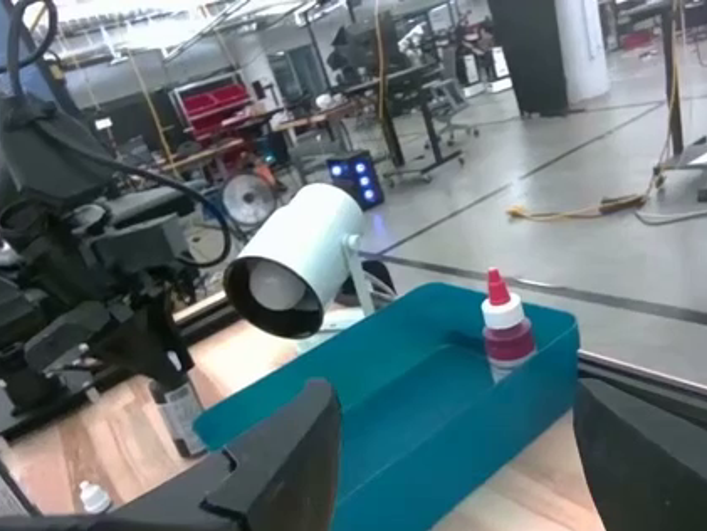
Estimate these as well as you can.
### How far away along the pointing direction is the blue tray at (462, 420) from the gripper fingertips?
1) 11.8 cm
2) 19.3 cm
2

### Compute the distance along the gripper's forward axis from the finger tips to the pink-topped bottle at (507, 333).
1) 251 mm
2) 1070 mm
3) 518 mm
1

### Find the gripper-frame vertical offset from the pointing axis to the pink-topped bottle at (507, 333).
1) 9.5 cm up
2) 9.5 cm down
2

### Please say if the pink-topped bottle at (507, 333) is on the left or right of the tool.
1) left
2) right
2

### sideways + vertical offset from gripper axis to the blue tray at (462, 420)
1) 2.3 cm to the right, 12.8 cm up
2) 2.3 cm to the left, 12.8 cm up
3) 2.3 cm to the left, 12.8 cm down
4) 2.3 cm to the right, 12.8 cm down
4

